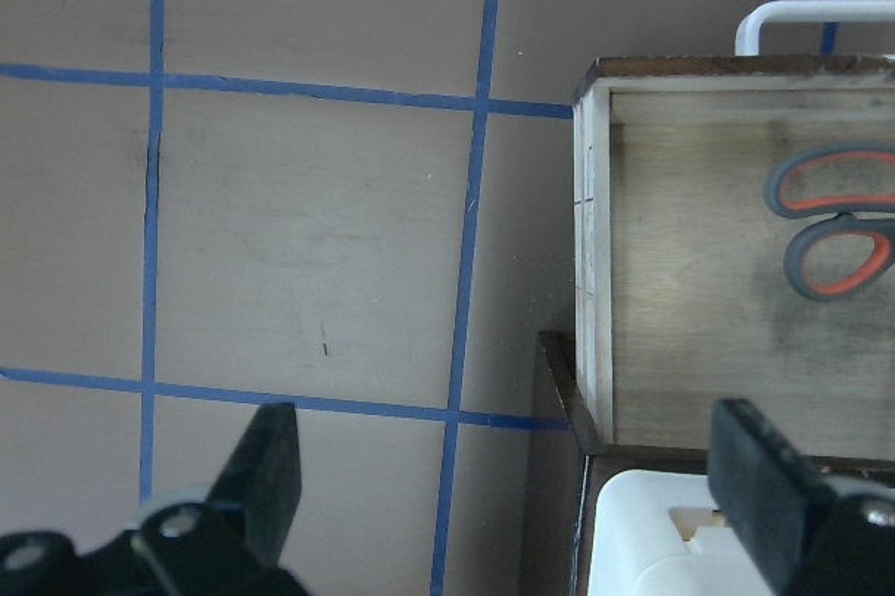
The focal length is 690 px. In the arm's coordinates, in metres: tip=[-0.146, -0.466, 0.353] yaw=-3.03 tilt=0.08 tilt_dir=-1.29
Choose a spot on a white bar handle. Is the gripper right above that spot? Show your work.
White bar handle: pixel (782, 11)
Spot straight below the gripper: (488, 233)
Error right in the picture ~ 0.150 m
Error up in the picture ~ 0.127 m
Picture right, in the arm's axes = (cos(yaw), sin(yaw)) = (cos(-3.03), sin(-3.03)) = (-0.994, -0.111)
Picture up, in the arm's axes = (-sin(yaw), cos(yaw)) = (0.111, -0.994)
Move = error right * picture right + error up * picture up = 0.150 * (-0.994, -0.111) + 0.127 * (0.111, -0.994) = (-0.135, -0.143) m
Goal = tip + move = (-0.146, -0.466) + (-0.135, -0.143) = (-0.281, -0.609) m
Length of the move = sqrt((-0.135)**2 + (-0.143)**2) = 0.197 m
Lined up (within 0.02 m)? 0.197 >= 0.02, so no
